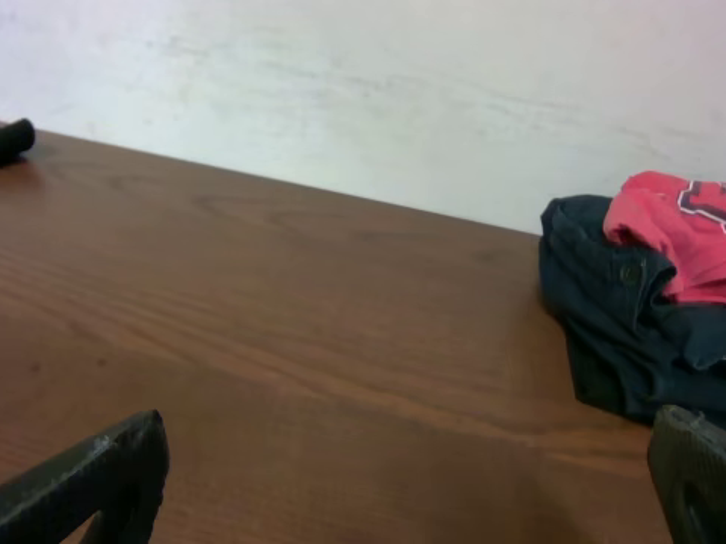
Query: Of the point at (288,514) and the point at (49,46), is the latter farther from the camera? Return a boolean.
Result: true
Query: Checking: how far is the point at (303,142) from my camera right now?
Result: about 0.621 metres
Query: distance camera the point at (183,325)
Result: about 0.385 metres
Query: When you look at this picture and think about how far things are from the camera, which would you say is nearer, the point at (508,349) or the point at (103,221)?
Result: the point at (508,349)
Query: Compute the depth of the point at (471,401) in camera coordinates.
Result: about 0.341 metres
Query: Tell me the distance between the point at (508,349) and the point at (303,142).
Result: about 0.374 metres
